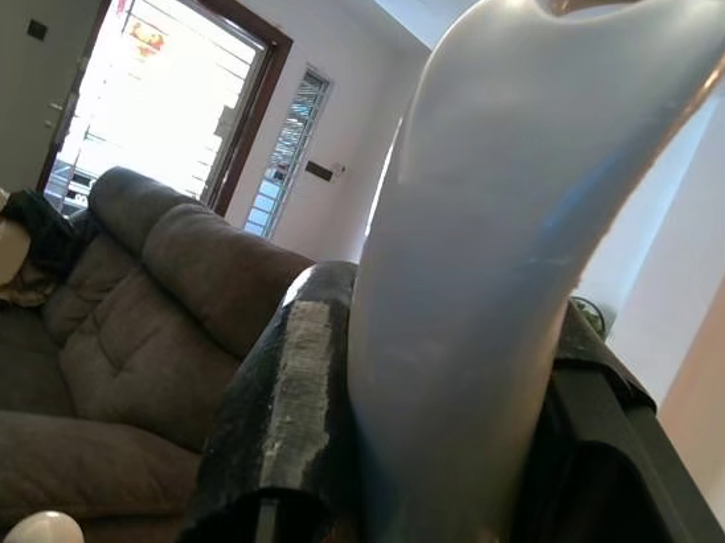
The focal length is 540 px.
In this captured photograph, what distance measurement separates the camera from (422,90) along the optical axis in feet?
0.228

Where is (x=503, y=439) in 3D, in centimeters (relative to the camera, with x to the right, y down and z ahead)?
(1.5, 1.9, 5.9)

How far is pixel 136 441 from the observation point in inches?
36.01

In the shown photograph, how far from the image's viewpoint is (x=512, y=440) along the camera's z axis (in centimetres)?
6.0

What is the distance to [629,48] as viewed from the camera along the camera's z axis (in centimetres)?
7.0

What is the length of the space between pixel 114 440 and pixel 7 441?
0.521ft

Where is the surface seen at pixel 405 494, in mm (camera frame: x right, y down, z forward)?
(5, 25, 61)

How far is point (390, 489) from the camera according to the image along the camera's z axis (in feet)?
0.200

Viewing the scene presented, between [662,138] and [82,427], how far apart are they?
1023mm

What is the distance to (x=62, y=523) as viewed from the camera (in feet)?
0.674

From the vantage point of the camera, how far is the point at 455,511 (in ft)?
0.200

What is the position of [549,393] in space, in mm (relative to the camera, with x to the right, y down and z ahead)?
(22, 14, 63)

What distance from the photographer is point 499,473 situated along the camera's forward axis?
61mm

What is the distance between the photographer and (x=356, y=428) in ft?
0.196
